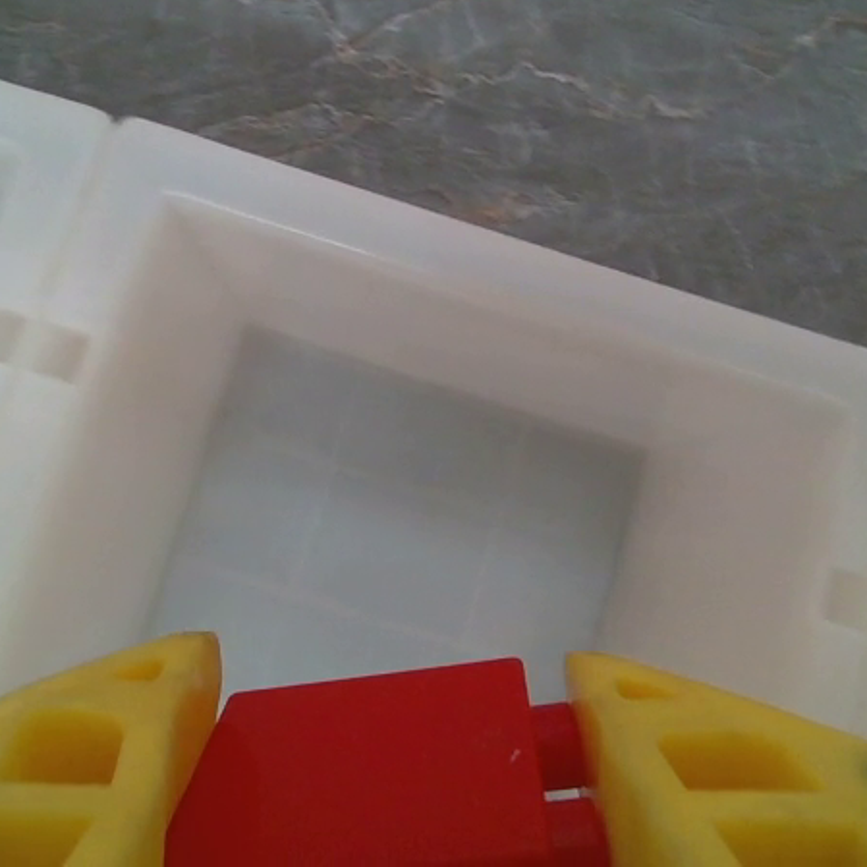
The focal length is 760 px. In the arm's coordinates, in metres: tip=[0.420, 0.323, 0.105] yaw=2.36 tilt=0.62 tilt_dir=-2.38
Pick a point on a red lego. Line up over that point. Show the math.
Red lego: pixel (367, 781)
Going straight down, the gripper lands at: (406, 681)
Gap right in the image ≈ -0.004 m
Gap up in the image ≈ -0.004 m
Image right, in the arm's axes = (cos(yaw), sin(yaw)) = (cos(2.36), sin(2.36)) = (-0.710, 0.704)
Image up, in the arm's axes = (-sin(yaw), cos(yaw)) = (-0.704, -0.710)
Move = gap right × image right + gap up × image up = -0.004 × (-0.710, 0.704) + (-0.004) × (-0.704, -0.710) = (0.006, 0.000) m
Target = tip + move = (0.420, 0.323) + (0.006, 0.000) = (0.426, 0.323) m
Distance to move = √(0.006² + 0.000²) = 0.006 m
Already lined up (within 0.02 m)? 0.006 < 0.02, so yes
